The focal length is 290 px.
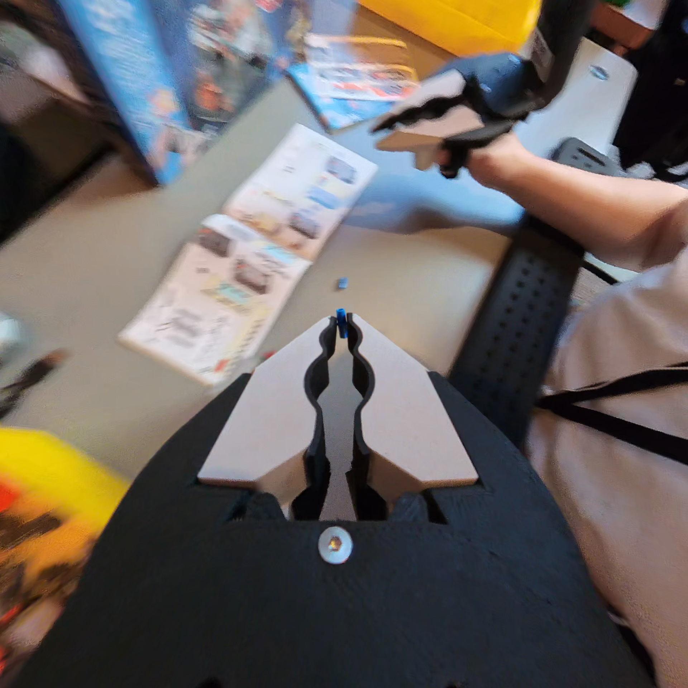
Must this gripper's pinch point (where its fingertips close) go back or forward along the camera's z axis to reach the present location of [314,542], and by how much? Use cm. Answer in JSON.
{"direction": "back", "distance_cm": 10.2}

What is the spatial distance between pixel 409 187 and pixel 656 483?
412mm

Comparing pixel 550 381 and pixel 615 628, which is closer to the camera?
pixel 615 628

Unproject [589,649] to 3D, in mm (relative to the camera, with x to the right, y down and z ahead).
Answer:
(34, 43, 40)

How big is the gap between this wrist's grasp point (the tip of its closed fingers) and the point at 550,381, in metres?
0.328

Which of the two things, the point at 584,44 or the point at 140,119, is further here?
the point at 584,44

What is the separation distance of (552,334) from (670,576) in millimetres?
232

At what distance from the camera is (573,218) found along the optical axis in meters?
0.363

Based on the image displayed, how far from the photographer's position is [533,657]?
0.039 m

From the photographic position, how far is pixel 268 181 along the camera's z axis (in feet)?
1.229

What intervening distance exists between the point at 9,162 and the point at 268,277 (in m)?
0.327

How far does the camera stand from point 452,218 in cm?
40.6

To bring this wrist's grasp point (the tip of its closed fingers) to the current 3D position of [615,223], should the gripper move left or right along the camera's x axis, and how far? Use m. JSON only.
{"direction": "right", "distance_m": 0.329}

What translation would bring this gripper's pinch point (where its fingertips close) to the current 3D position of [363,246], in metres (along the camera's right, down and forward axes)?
(0.026, -0.112, 0.222)

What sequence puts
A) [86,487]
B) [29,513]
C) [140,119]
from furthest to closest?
1. [140,119]
2. [29,513]
3. [86,487]

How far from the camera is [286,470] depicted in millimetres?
67

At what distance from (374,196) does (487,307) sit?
213mm

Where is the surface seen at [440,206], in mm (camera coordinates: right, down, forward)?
(137, -194, 408)

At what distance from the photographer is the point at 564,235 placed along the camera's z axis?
1.308ft

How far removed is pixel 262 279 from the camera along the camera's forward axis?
1.078 feet

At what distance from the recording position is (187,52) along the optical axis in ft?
0.943

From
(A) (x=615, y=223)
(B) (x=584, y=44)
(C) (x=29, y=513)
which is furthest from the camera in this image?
(B) (x=584, y=44)

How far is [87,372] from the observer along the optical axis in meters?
0.291

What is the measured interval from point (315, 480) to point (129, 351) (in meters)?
0.236

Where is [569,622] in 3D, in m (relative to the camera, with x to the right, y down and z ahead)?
(0.033, 0.041, 0.043)

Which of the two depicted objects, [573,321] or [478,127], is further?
[573,321]

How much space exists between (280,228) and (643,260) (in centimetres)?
46.2
